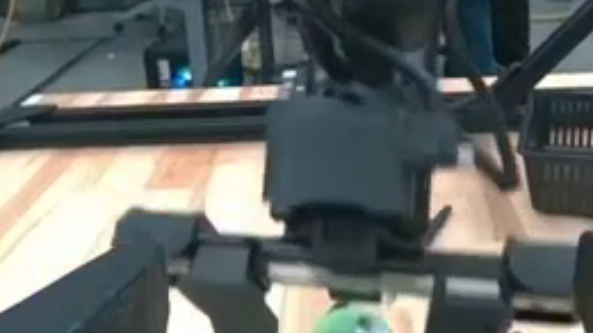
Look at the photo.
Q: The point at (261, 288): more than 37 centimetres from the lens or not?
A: no
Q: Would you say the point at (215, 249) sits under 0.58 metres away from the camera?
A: yes
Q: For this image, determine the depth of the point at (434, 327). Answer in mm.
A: 256
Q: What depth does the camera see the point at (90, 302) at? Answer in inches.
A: 3.2
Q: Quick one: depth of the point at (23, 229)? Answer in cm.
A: 58.7
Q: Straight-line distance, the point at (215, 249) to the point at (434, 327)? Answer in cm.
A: 8.4
